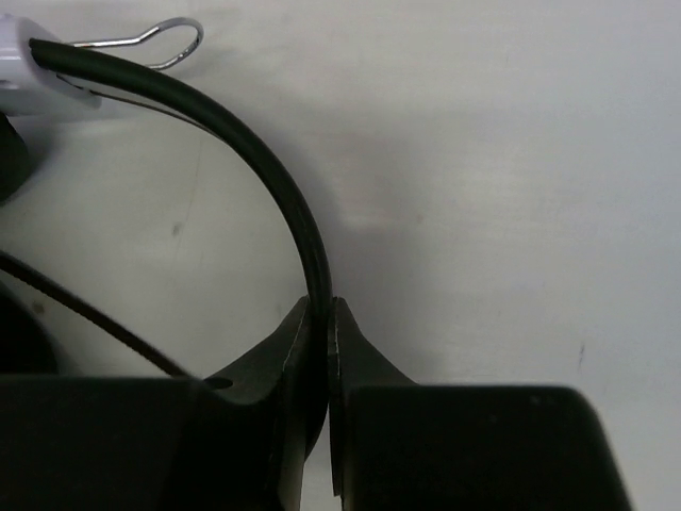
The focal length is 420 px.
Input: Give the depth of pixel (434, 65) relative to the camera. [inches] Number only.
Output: 5.4
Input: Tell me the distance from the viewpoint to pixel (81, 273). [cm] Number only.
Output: 16.8
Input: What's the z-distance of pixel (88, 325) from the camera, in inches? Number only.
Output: 6.7
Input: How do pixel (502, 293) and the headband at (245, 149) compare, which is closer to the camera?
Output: headband at (245, 149)
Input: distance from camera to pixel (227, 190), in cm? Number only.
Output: 15.4
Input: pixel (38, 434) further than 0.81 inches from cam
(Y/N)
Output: Y
